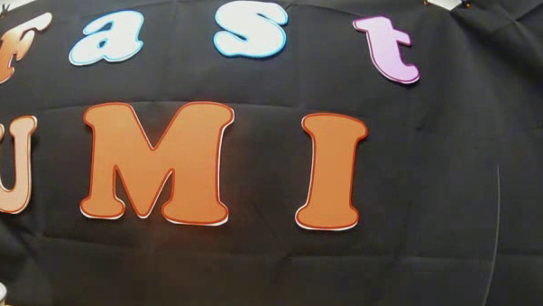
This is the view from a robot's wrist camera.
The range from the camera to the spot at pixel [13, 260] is 506 mm.
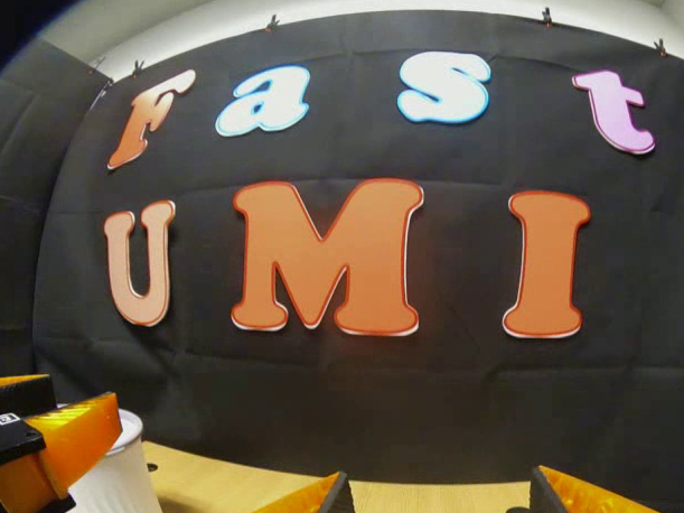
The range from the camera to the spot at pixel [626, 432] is 475 mm.
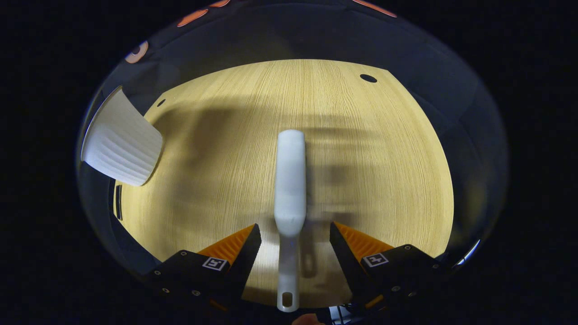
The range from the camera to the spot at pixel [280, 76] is 290 mm.
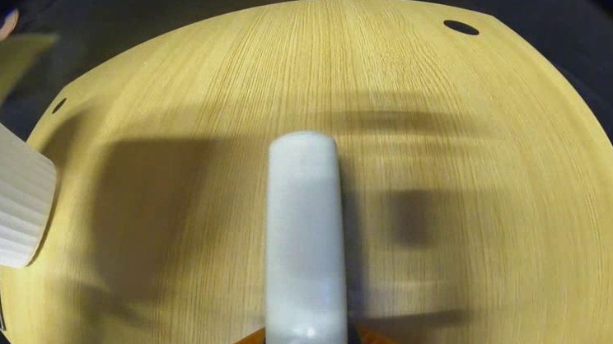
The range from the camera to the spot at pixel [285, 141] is 133 mm.
